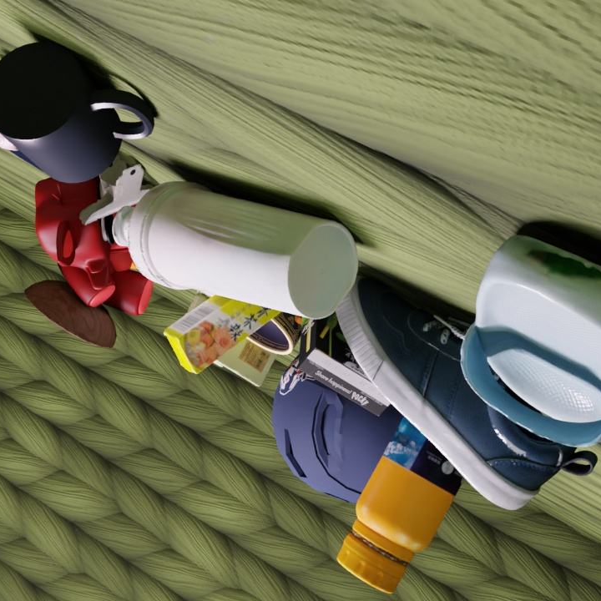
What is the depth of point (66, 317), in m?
0.851
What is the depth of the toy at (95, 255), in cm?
82.5
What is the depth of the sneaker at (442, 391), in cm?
60.7
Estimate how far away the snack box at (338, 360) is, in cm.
68.2
